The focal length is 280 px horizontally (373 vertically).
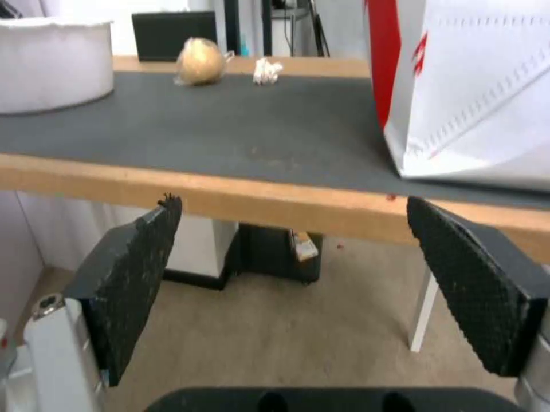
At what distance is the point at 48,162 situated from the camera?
1.012 feet

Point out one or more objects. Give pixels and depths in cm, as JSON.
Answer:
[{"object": "crumpled tissue", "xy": [267, 71], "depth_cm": 53.4}, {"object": "dark mat", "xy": [229, 132], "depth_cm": 35.5}]

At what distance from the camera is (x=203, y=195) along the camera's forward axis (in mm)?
257

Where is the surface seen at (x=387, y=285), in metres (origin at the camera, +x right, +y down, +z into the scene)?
(0.526, 0.288, 1.302)

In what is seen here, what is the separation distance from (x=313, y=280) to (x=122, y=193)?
111.6cm

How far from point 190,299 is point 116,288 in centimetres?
127.3

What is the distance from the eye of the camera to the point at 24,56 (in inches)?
15.25

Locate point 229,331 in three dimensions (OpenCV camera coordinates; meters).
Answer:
(-0.190, 0.396, 1.151)

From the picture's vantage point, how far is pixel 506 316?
0.243 feet

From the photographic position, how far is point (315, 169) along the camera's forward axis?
0.893 ft

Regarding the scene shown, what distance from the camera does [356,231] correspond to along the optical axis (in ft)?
0.757

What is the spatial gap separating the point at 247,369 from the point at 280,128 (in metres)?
0.882

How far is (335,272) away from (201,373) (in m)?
0.695

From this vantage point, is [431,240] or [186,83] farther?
[186,83]

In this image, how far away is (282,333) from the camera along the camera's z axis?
1.141m

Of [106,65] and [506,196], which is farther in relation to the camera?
[106,65]

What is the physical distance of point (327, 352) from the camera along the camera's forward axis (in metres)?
1.079

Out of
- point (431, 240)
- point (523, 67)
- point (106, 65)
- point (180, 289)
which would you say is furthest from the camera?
point (180, 289)
